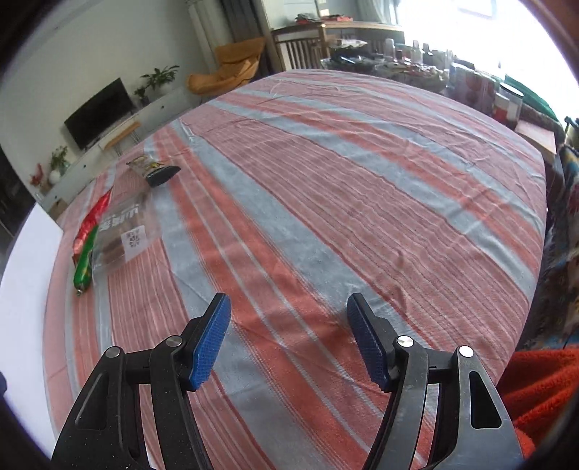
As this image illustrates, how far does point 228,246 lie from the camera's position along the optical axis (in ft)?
0.554

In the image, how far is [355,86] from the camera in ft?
1.146

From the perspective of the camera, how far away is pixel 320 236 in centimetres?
15.6

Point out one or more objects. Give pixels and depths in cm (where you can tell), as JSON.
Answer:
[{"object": "chair", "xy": [300, 47], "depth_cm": 149.4}, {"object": "green pack", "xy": [84, 262]}, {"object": "blue packet", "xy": [163, 175], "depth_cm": 24.0}, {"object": "clear bag", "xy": [123, 231]}]

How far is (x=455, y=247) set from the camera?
124mm

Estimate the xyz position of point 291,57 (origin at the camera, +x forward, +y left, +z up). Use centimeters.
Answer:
(167.1, -4.9, 179.9)

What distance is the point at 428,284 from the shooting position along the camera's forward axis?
11.7 centimetres

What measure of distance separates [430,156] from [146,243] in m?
0.295

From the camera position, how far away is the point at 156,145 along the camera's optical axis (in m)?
0.380

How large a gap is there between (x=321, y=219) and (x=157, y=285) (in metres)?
0.144

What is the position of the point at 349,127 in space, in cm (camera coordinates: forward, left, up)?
(24.4, -7.8, 13.7)

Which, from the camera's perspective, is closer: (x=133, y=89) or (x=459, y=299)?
(x=459, y=299)

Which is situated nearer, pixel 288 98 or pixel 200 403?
pixel 200 403

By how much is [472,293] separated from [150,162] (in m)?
0.412

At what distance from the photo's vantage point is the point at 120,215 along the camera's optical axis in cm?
20.4

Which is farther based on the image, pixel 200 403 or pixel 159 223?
pixel 159 223

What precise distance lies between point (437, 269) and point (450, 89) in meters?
0.688

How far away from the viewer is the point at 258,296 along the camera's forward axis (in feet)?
0.454
